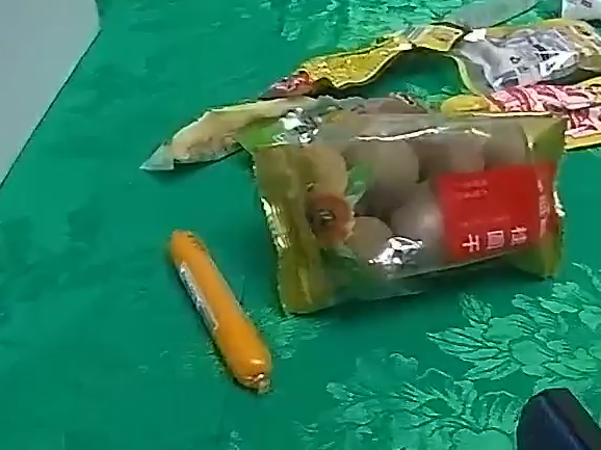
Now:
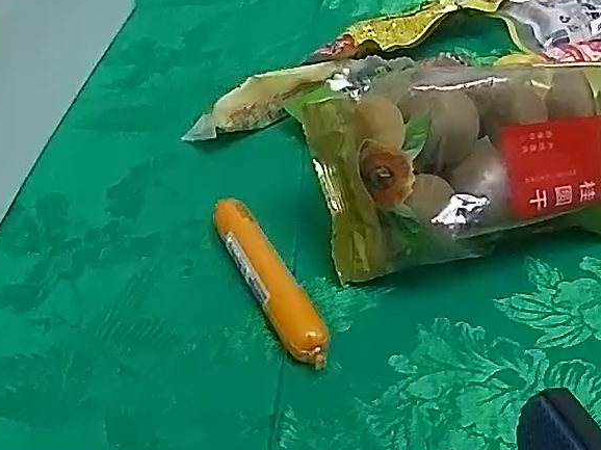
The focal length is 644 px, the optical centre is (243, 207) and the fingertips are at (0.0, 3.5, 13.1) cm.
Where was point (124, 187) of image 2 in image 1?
[83, 213]
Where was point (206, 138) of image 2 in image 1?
[163, 169]
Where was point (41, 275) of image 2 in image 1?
[3, 297]
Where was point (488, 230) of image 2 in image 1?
[423, 270]
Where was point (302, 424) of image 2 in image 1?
[245, 443]
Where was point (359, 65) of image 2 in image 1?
[311, 104]
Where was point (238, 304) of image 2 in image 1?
[188, 331]
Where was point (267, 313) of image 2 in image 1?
[216, 340]
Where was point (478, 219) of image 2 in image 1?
[414, 261]
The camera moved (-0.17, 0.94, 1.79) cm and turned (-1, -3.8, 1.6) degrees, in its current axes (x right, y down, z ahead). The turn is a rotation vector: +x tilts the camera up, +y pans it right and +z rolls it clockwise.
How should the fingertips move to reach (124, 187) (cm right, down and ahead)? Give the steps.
In image 1: (83, 213)
Lens distortion: small
Corrected for the turn = (83, 213) rotated by (1, 3.8, -1.6) degrees = (128, 206)
Parallax in y = 206 − 187 = 19 px
Pixels from centre = 206 − 207 = -1 px
Depth = (focal length × move down − pixels from centre × move ahead) ÷ parallax = (644 × 0.94 − (-1) × 1.79) ÷ 19 = (605.36 − (-1.79)) ÷ 19 = 607.15 ÷ 19 = 32.0 cm
Right of the camera = (x − centre x) × depth ÷ focal length = (124 − 243) × 32.0 ÷ 644 = -5.9 cm
Down from the camera = (y − centre y) × depth ÷ focal length = (187 − 207) × 32.0 ÷ 644 = -1.0 cm
From the fingertips = (right, down, depth) − fingertips = (-5.9, -1.0, 32.0) − (0.0, 3.5, 13.1) = (-5.9, -4.5, 18.9) cm
Is that point where the fingertips would close? no
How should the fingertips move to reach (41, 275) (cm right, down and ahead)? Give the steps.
In image 1: (3, 297)
Lens distortion: too large to triangulate
Estimated depth ≈ 28.2 cm
Right of the camera ≈ -9.2 cm
Down from the camera ≈ 3.1 cm
From the fingertips = (right, down, depth) − fingertips = (-9.2, 3.1, 28.2) − (0.0, 3.5, 13.1) = (-9.2, -0.4, 15.1) cm
Is that point where the fingertips would close? no
